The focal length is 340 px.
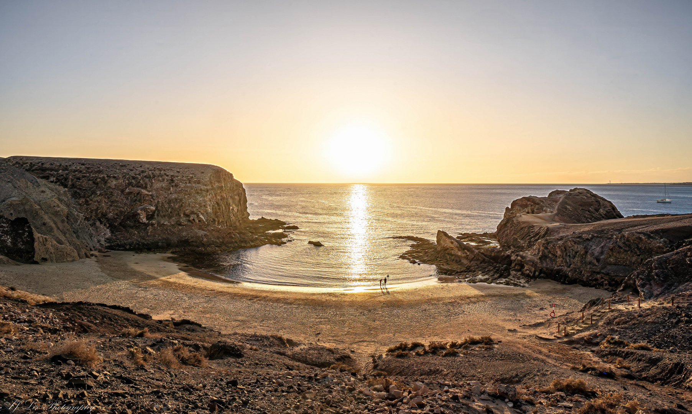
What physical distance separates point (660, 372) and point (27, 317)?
24135mm

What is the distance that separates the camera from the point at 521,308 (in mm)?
25688

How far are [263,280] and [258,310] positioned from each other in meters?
10.2

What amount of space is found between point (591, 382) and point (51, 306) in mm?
22345

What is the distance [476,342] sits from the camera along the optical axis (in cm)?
1769

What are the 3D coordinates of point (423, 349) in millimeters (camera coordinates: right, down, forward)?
(3868, 7079, 17109)

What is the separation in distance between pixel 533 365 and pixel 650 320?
25.8ft

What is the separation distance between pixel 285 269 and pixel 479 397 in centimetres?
2976

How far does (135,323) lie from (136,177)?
130 ft

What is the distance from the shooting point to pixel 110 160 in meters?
54.2

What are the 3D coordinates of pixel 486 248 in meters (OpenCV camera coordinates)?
(17.73, 5.24, 43.38)

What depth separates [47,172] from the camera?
151 ft

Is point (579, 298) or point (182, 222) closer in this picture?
point (579, 298)

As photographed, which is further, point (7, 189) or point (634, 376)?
point (7, 189)

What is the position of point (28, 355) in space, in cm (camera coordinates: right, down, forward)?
(-859, 403, 931)

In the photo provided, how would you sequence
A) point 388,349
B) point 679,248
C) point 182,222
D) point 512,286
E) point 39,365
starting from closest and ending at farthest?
1. point 39,365
2. point 388,349
3. point 679,248
4. point 512,286
5. point 182,222

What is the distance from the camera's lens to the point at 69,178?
150 feet

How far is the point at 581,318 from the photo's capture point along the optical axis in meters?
20.5

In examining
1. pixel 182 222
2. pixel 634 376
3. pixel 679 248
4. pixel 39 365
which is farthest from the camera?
pixel 182 222

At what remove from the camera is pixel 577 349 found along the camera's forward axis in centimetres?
1689

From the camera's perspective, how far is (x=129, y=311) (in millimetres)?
18141

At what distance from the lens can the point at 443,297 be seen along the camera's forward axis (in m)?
28.6

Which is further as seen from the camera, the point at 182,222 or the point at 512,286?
the point at 182,222
